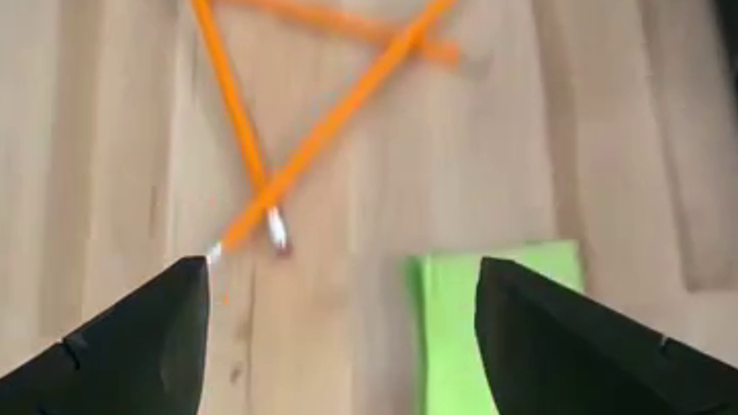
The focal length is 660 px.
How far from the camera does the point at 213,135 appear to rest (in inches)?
12.60

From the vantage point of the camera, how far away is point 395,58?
0.301 metres

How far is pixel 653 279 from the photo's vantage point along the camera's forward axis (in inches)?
10.64

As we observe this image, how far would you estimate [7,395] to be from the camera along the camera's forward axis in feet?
0.196

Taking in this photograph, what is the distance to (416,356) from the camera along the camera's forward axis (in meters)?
0.280

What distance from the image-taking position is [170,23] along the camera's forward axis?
0.340 metres

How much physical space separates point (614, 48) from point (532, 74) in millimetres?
35

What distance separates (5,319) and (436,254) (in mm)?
218

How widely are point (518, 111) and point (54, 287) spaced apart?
0.777ft

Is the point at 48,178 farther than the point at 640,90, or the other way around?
the point at 48,178

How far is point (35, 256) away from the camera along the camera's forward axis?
325mm

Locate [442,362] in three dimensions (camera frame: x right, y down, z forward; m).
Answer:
(0.028, 0.061, 0.270)

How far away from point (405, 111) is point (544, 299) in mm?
218

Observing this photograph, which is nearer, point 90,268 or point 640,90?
point 640,90

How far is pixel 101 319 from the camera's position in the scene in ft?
0.255

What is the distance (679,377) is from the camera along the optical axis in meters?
0.073

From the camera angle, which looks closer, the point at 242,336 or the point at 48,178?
the point at 242,336

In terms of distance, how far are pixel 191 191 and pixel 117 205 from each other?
4.1 centimetres

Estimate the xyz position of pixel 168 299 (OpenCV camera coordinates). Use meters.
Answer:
(-0.026, 0.012, 0.085)

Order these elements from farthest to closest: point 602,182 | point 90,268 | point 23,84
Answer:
1. point 23,84
2. point 90,268
3. point 602,182

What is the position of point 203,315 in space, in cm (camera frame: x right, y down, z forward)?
(-2.5, 1.6, 10.0)

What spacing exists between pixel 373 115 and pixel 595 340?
23.5 cm

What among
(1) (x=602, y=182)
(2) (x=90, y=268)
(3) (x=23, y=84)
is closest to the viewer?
(1) (x=602, y=182)
